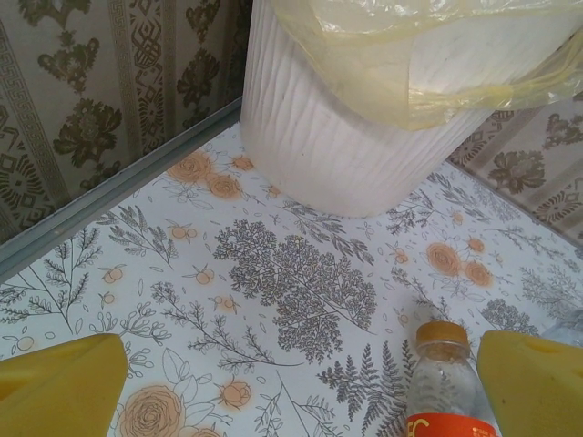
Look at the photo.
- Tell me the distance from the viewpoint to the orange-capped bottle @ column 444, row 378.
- The camera is 0.258 metres from the orange-capped bottle @ column 444, row 378.
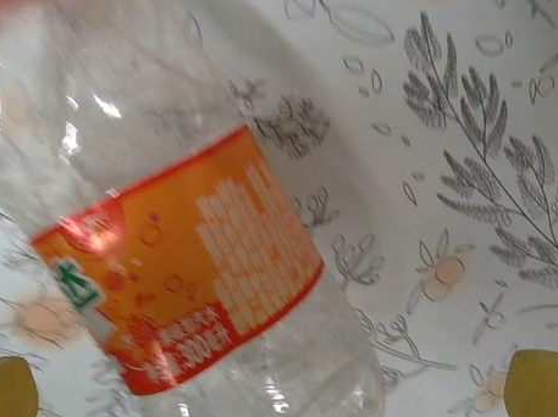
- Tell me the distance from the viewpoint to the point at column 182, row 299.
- The camera is 0.097 metres from the point at column 182, row 299.
